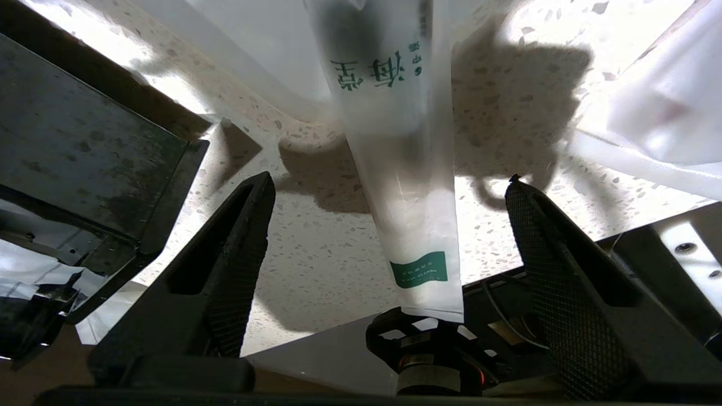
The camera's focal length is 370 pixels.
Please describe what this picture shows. The picture shows a view from a gripper with black textured fingers, positioned over a pale speckled surface on which a long, narrow white packet with green printing lies, with translucent white material and a dark metallic object nearby.
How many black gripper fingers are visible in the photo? Two black gripper fingers are visible.
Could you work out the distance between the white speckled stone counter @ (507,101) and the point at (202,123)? about 10.5cm
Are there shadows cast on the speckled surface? Yes, there are shadows cast on the speckled surface.
